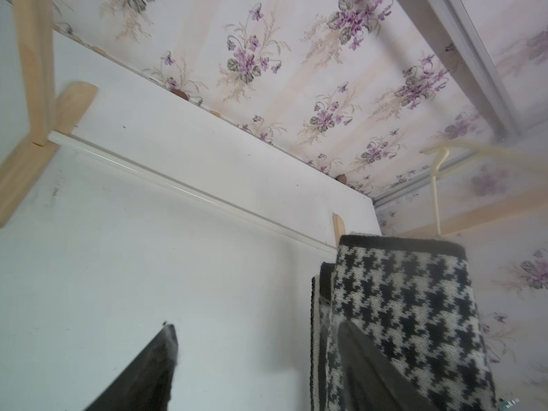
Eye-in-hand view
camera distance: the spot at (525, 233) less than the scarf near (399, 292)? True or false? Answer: false
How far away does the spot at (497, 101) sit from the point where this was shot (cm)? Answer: 52.7
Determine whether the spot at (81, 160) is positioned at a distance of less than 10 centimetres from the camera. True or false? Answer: false
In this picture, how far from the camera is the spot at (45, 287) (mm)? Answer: 230
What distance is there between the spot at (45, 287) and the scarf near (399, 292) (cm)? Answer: 37.0
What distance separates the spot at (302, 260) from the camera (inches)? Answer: 19.5
